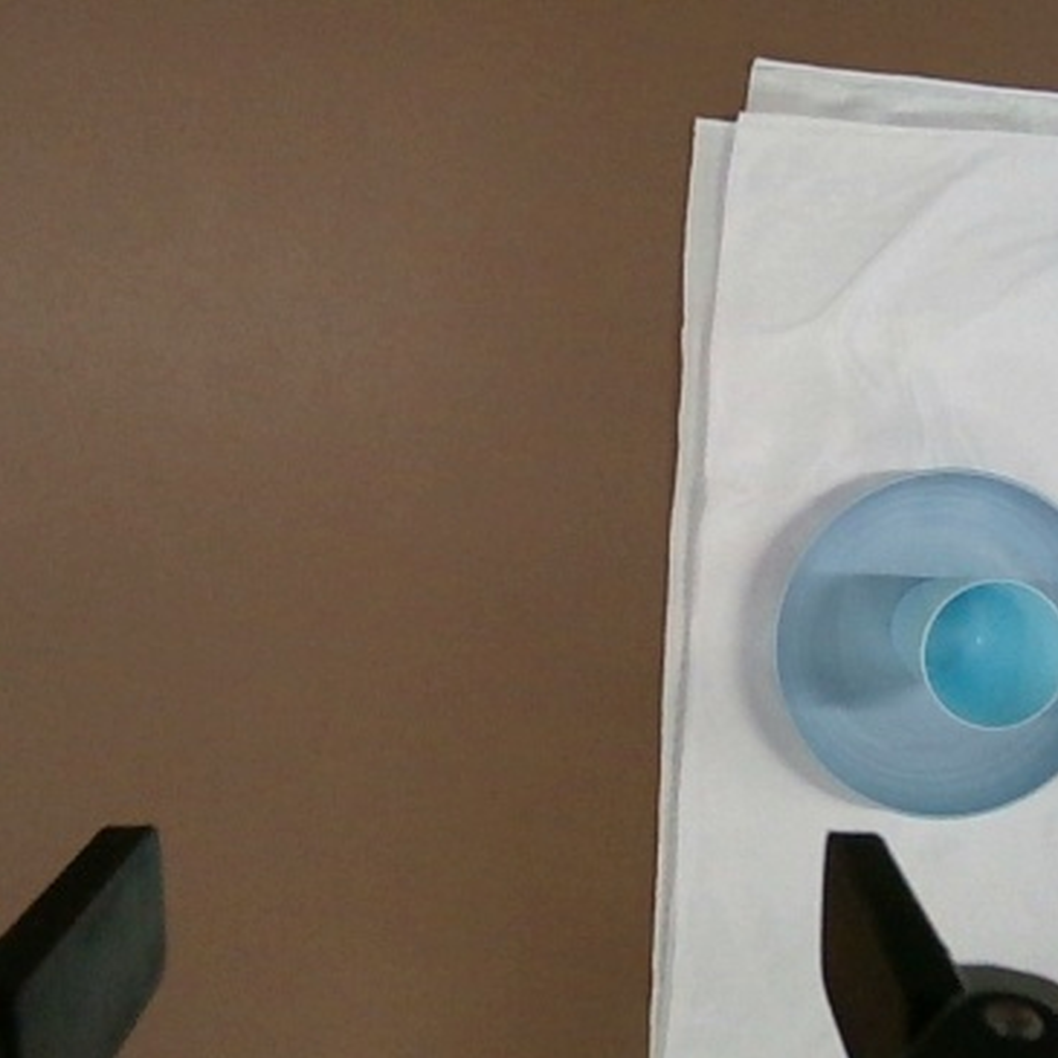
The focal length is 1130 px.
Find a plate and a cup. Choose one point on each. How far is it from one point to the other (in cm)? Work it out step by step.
Plate: pixel (856, 673), depth ~ 64.1 cm
Cup: pixel (998, 647), depth ~ 60.1 cm
Offset across the image ~ 7.0 cm
Depth offset = 64.1 - 60.1 = 4.0 cm
Distance = sqrt(offset across the image**2 + depth offset**2) = sqrt(7.0**2 + 4.0**2) = 8.1 cm
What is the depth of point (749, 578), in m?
0.64
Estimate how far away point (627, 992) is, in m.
0.65
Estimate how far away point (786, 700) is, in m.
0.63
